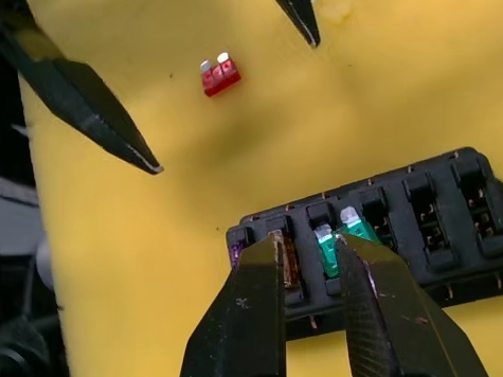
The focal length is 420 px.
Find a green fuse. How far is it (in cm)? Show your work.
Position in the image: (325, 234)
Endpoints: (321, 224), (334, 277)
Span in pixels = sqrt((334 - 321)^2 + (277 - 224)^2) = 55 px
Physical span ≈ 1.7 cm
Depth = focal length * physical span / span in pixels = 420 * 1.7 / 55 = 13.0 cm
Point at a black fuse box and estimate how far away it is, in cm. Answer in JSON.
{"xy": [439, 211], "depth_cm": 12.3}
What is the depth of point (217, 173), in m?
0.180
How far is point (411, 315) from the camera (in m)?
0.068
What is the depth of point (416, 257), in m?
0.123
